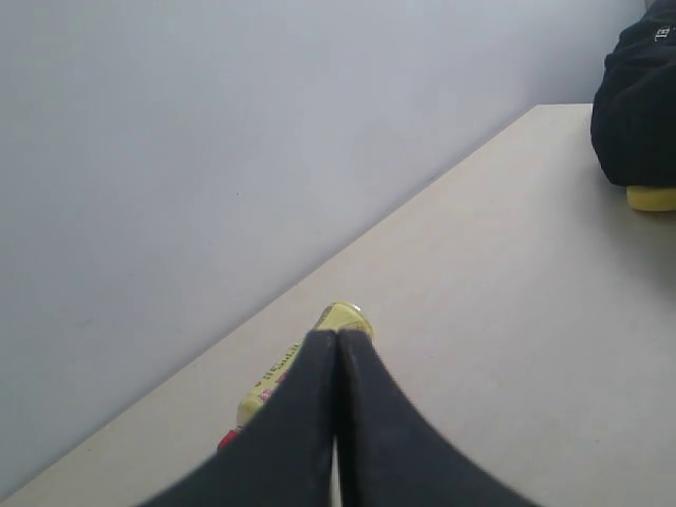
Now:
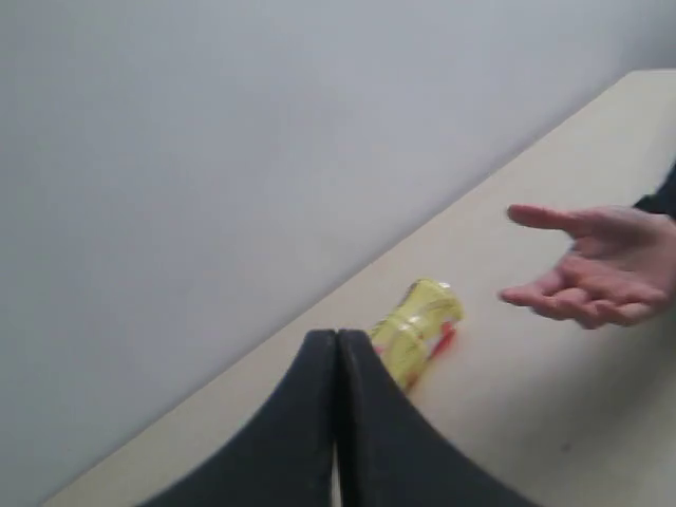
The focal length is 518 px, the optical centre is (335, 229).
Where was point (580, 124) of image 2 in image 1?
[486, 152]
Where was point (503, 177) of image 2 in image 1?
[417, 202]
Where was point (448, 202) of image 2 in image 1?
[366, 225]
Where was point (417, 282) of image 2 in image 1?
[332, 305]
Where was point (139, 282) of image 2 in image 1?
[40, 310]
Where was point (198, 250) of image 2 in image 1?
[106, 276]
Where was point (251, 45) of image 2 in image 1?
[166, 68]
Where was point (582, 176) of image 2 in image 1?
[487, 201]
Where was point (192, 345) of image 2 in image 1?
[100, 377]
